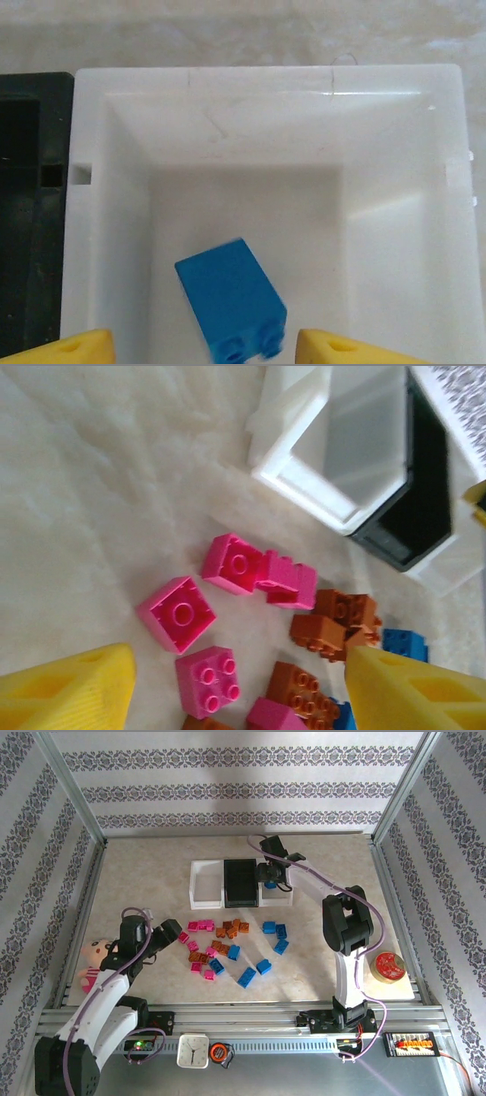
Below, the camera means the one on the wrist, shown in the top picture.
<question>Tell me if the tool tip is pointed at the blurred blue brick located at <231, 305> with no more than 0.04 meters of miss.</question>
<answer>yep</answer>
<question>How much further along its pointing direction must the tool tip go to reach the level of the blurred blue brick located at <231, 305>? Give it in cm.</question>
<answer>3.6 centimeters</answer>
